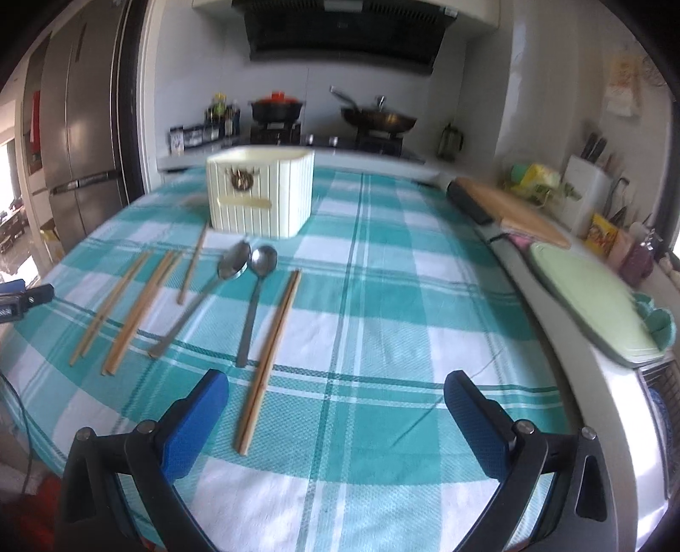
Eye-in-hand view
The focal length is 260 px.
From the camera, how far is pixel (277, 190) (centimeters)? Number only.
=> 35.1
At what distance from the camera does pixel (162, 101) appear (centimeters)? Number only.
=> 62.4
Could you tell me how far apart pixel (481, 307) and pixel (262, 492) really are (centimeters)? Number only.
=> 33.3
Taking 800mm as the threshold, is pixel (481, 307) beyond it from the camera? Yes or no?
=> No.
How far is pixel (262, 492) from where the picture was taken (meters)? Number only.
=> 0.137
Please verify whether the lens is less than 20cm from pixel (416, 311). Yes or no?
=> No.
